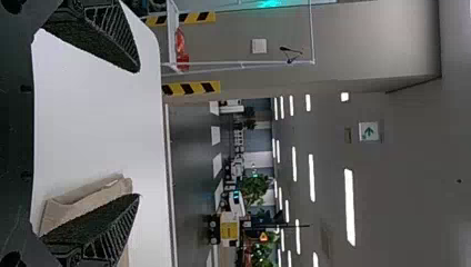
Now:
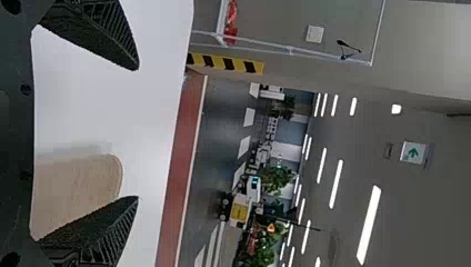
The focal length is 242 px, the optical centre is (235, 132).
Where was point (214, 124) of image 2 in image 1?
[184, 150]
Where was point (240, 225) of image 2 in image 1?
[233, 243]
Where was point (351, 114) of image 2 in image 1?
[308, 110]
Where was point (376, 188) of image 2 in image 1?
[347, 171]
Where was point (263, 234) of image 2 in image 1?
[257, 246]
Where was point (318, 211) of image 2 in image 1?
[302, 208]
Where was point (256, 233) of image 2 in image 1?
[249, 247]
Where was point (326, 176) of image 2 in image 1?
[300, 173]
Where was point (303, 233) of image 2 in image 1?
[294, 233]
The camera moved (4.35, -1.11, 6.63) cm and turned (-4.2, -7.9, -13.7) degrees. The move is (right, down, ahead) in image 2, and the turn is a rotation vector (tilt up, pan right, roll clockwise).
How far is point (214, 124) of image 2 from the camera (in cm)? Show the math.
In image 1: (184, 150)
Lens distortion: small
Without the rotation = (184, 150) rotated by (4.2, 7.9, 13.7) degrees = (217, 124)
Shift in x = 217 - 214 = 3 px, too small to triangulate
Depth by eye ~ 397.4 cm
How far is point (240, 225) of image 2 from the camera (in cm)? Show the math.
In image 1: (233, 243)
Lens distortion: small
Without the rotation = (233, 243) rotated by (4.2, 7.9, 13.7) degrees = (242, 223)
Shift in x = 242 - 240 = 2 px, too small to triangulate
Depth by eye ~ 544.4 cm
